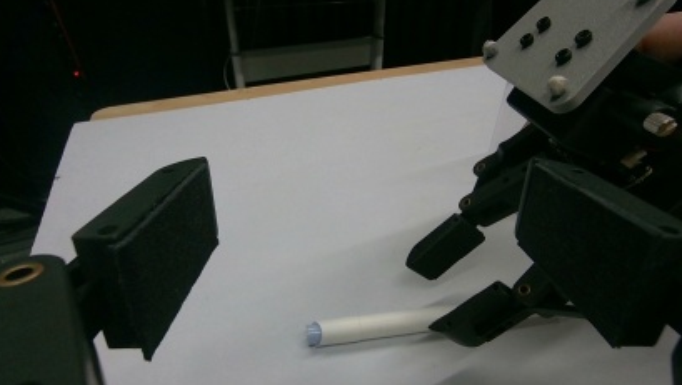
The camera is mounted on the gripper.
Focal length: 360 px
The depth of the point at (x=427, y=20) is 74.7 inches.
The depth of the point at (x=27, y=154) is 51.4 inches.
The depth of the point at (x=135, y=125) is 16.8 inches.
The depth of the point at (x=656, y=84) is 4.3 inches.
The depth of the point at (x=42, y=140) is 52.6 inches.
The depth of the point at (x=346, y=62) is 74.1 inches.
